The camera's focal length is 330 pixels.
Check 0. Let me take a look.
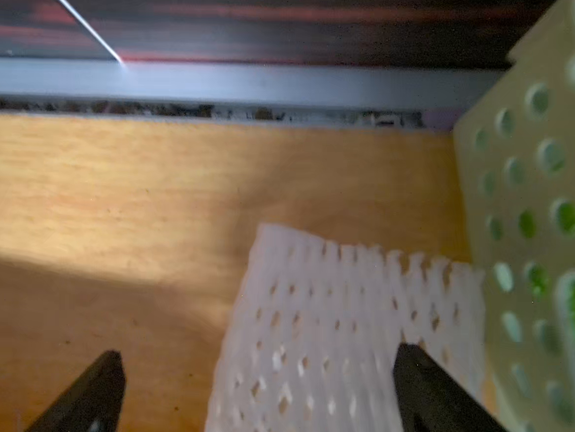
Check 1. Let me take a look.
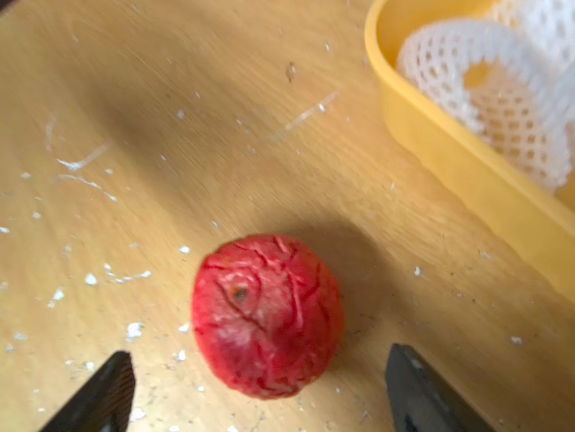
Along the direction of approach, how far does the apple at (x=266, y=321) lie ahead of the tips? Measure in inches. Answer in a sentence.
That'd be 1.0 inches.
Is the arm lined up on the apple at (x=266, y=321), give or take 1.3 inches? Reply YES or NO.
YES.
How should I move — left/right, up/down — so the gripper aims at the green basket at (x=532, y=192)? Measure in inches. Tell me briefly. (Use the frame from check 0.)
Just 3.2 inches to the right and 1.6 inches up.
